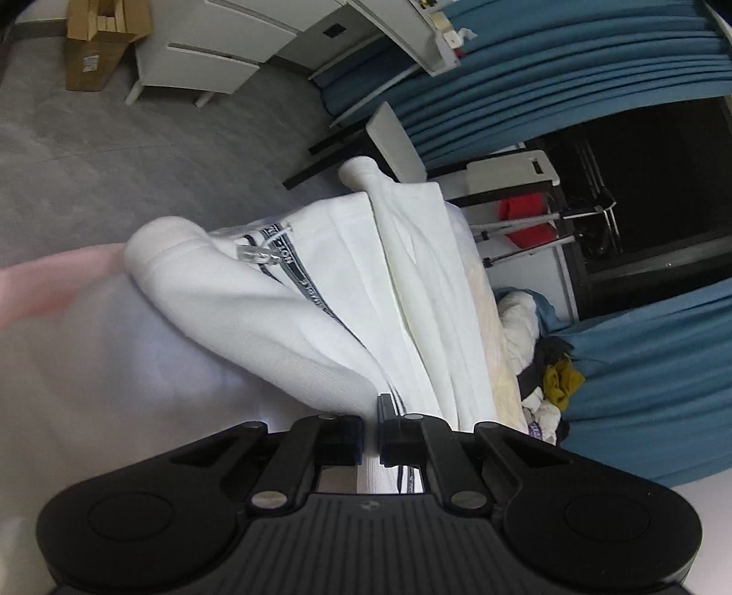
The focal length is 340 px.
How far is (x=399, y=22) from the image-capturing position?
0.895m

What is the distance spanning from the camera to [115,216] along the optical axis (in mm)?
712

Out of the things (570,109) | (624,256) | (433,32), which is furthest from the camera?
(624,256)

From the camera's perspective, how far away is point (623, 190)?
1.435 m

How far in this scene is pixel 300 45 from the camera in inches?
54.30

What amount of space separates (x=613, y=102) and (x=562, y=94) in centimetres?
28.7

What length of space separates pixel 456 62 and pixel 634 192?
1.210 m

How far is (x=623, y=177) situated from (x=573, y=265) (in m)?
0.623

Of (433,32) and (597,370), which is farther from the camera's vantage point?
(597,370)

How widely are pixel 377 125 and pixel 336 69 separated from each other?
2.968ft

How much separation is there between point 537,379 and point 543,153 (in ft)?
3.372

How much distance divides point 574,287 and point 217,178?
5.943 feet

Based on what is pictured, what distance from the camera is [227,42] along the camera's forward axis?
2.288 ft

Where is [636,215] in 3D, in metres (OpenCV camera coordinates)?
(1.505, -0.556, 1.443)

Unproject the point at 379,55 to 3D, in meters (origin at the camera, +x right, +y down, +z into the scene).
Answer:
(0.046, -1.507, 1.570)

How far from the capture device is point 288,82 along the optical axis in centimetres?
153.0

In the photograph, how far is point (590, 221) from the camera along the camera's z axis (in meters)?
1.238

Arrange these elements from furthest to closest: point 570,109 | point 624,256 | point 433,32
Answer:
point 624,256 > point 570,109 > point 433,32

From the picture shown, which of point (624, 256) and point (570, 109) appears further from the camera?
point (624, 256)

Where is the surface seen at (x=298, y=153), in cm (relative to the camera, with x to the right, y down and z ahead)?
(-34.4, -76.2, 146.9)

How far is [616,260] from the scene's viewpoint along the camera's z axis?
157.8cm

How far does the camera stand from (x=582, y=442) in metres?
1.753
